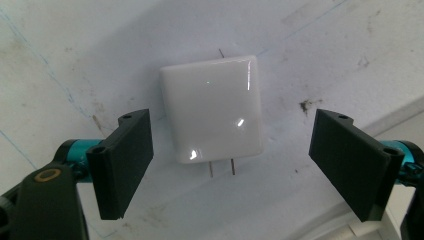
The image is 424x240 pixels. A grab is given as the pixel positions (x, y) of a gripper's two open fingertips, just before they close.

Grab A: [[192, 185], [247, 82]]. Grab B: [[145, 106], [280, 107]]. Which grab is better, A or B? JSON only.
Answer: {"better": "B", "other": "finger_hits_object"}

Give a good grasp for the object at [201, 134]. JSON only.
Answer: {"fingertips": [[153, 112], [273, 97]]}

